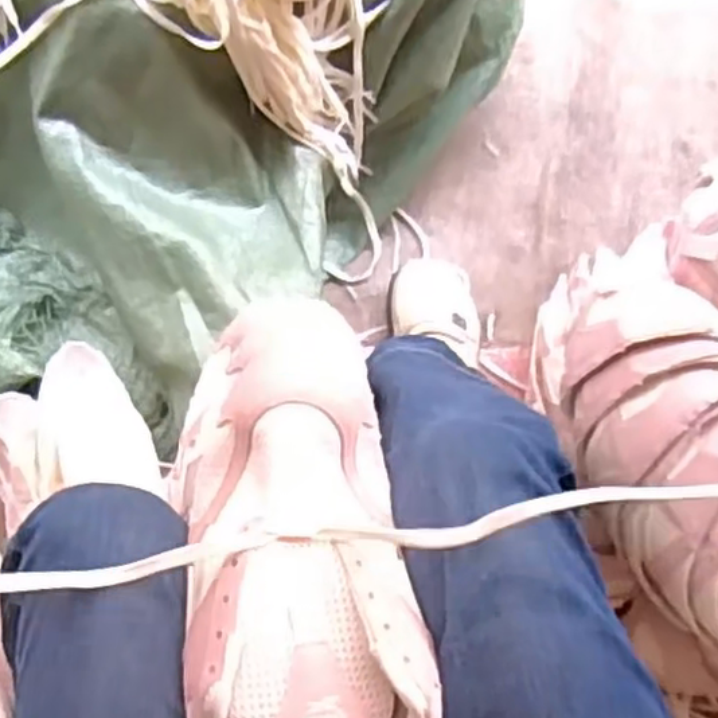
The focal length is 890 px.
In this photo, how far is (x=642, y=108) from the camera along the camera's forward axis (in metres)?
1.089

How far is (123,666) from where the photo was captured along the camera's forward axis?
402 mm

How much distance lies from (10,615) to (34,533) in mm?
46

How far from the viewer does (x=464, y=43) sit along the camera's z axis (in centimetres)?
94.1

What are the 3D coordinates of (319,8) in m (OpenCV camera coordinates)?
(-0.040, -0.302, 0.828)

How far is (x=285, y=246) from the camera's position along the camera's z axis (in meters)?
0.852

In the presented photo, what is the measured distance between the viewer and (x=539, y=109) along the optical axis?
1.084m

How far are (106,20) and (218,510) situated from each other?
509mm

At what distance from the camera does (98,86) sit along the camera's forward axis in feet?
2.643

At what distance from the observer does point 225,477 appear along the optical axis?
454 mm

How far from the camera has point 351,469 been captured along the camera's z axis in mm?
460

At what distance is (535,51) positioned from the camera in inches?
43.68

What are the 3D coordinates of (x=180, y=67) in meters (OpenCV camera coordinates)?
(-0.158, -0.246, 0.795)

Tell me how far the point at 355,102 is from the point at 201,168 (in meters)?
0.168

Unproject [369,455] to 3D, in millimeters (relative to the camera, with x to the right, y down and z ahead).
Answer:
(4, 54, 475)
